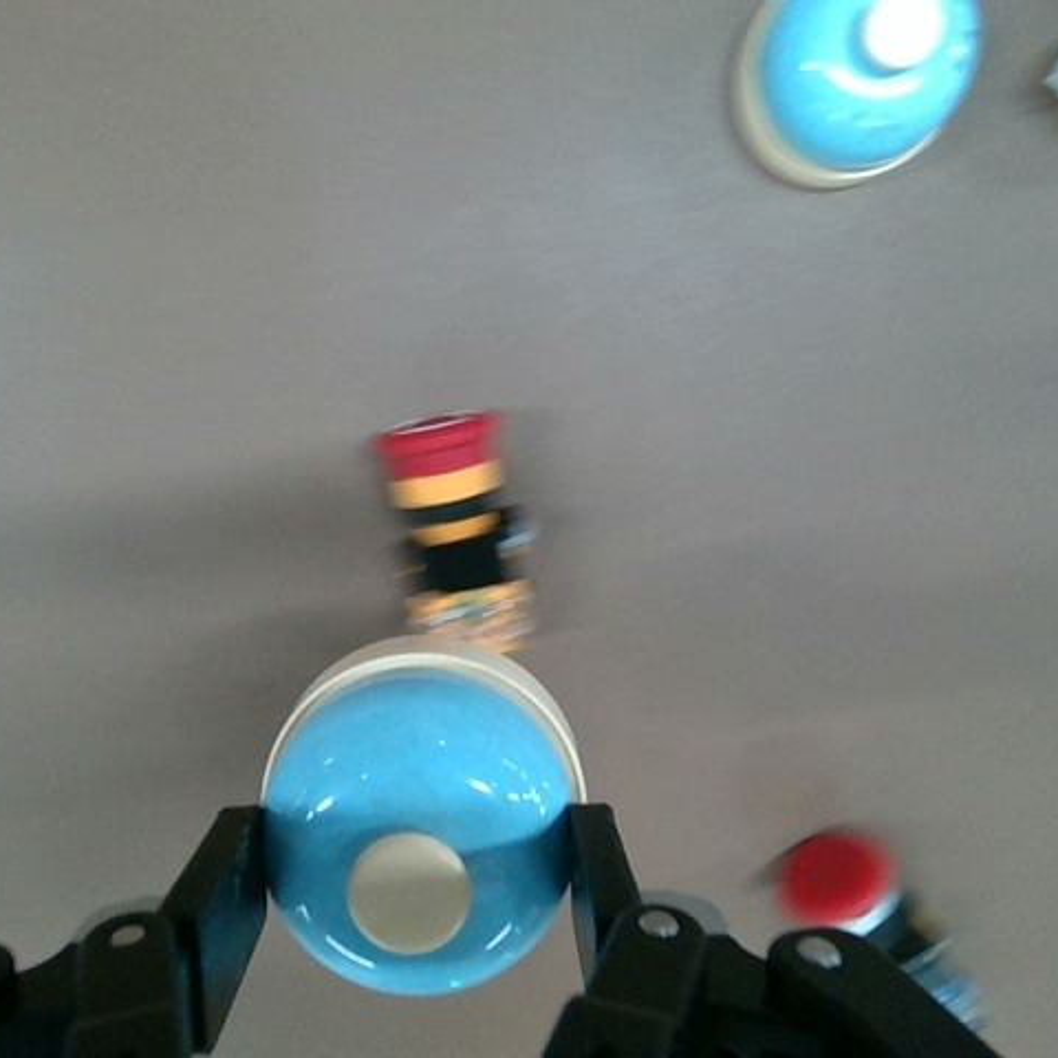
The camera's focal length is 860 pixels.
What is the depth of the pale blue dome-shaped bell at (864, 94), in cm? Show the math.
Actual size ≈ 6.4 cm
Endpoints: (732, 94), (964, 94)
Size in the image = 964 − 732 = 232 px
Depth = focal length × actual size ÷ size in the image = 860 × 6.4 ÷ 232 = 23.7 cm
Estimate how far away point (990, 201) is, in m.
0.27
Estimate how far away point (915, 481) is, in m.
0.29
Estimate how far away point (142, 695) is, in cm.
30.6
